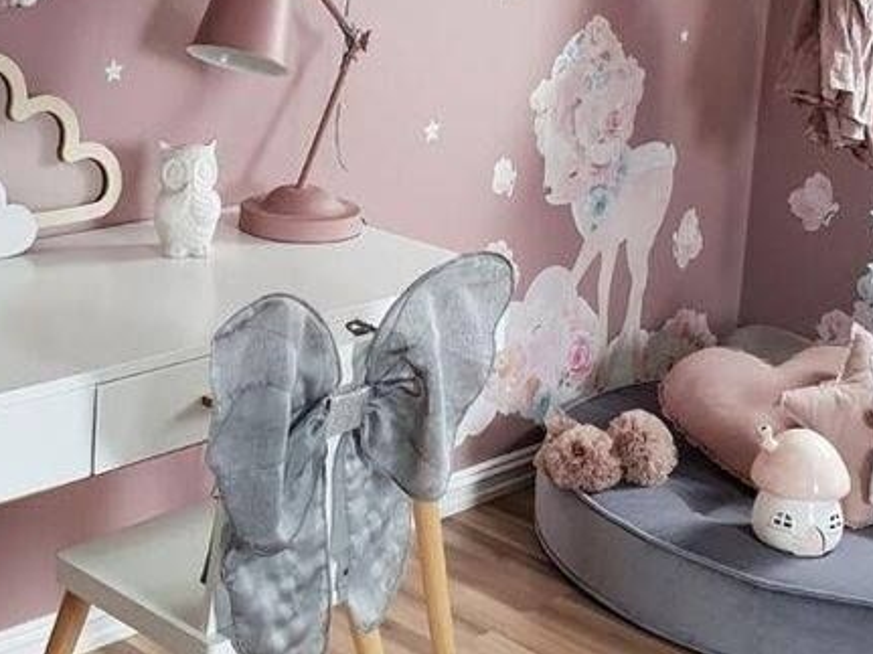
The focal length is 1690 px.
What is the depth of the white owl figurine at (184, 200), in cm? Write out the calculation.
Edge pixels: (188, 144), (188, 259)
Real size: about 16.9 cm
Size in the image = 259 - 144 = 115 px
Distance = focal length * real size / size in the image = 1690 * 16.9 / 115 = 248.4 cm
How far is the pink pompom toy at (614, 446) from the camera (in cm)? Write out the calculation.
Edge pixels: (535, 456), (677, 448)
Real size: about 26.1 cm
Size in the image = sqrt((677 - 535)^2 + (456 - 448)^2) = 142 px
Distance = focal length * real size / size in the image = 1690 * 26.1 / 142 = 310.6 cm
